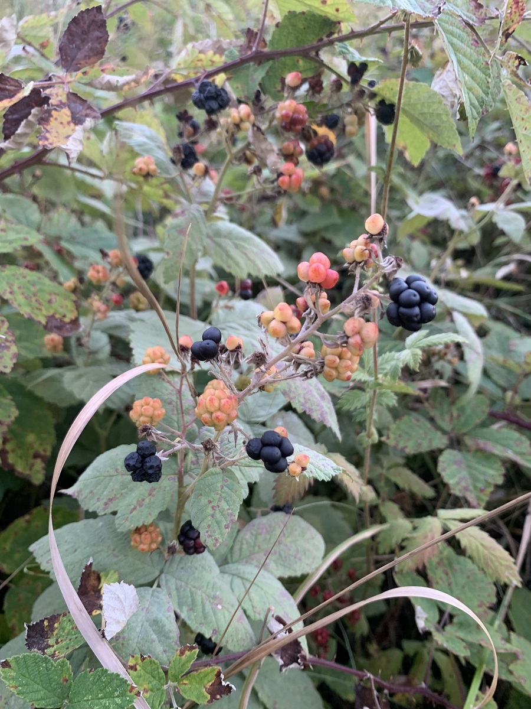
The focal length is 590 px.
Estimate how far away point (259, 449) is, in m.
0.16
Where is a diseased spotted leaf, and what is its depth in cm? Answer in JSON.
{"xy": [216, 504], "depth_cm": 16.8}
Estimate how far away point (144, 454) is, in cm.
17.1
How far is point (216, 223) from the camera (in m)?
0.29
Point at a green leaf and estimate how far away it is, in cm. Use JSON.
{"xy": [99, 549], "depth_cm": 20.3}
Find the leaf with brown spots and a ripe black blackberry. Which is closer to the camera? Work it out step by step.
Leaf with brown spots: at (84, 39), depth ≈ 23.5 cm
Ripe black blackberry: at (410, 302), depth ≈ 15.5 cm
Compare the depths: 15.5 < 23.5
Closer: ripe black blackberry
